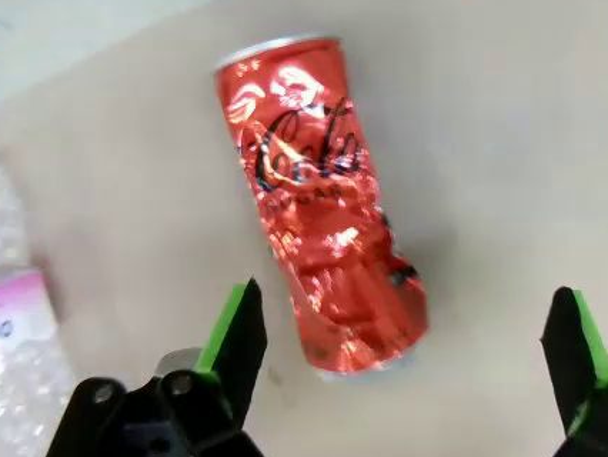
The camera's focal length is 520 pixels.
The red can, length end to end? Use a full sentence. The longest measurement of the red can is around 120mm.
How wide is the red can from the gripper's point of view? Use a full sentence. The red can measures 44mm across.
